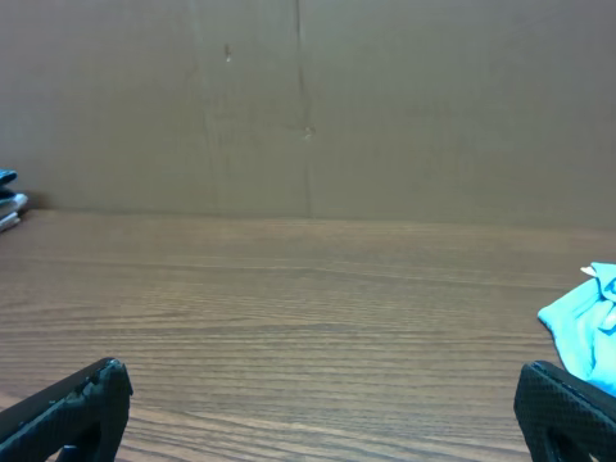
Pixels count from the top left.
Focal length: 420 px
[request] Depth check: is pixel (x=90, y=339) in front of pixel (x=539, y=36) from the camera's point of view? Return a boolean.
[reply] true
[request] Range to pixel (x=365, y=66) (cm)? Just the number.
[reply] 53.9
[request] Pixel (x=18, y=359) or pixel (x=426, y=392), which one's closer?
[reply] pixel (x=426, y=392)
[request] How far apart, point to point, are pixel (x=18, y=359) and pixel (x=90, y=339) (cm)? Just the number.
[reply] 6.0
